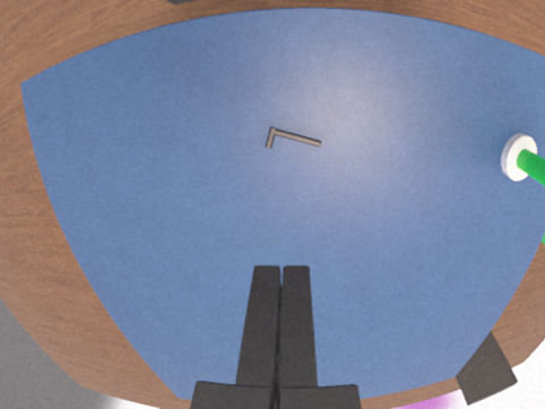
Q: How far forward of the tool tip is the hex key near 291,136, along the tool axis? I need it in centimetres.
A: 27.6 centimetres
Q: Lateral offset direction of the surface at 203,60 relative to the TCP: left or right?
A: Left
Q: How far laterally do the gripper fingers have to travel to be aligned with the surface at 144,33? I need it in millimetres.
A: Left 207 millimetres
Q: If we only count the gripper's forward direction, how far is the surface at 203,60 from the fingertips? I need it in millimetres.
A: 280 millimetres
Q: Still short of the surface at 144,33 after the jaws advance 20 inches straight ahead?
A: No
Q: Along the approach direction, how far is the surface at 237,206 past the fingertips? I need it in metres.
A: 0.284 metres
